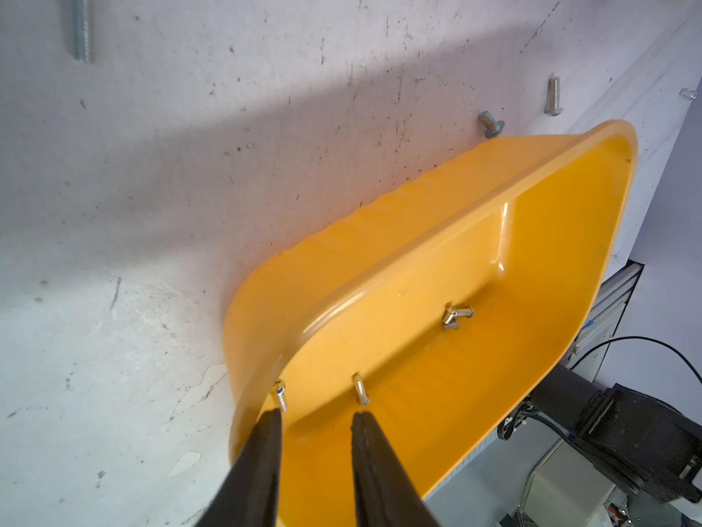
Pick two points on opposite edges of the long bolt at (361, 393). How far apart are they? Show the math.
True size ≈ 2.3 cm
Opposite edges: (354, 375), (366, 404)
Size in the image = √((366 − 354)² + (404 − 375)²) = 31 px
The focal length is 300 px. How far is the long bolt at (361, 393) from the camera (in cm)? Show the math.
Depth = focal length × true size / size in the image = 300 × 2.3 / 31 = 22.3 cm
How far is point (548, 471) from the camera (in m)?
0.610
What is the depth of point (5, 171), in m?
0.089
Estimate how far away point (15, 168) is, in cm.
9.0
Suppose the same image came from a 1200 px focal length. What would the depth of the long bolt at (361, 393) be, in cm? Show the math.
Depth = focal length × true size / size in the image = 1200 × 2.3 / 31 = 89.0 cm
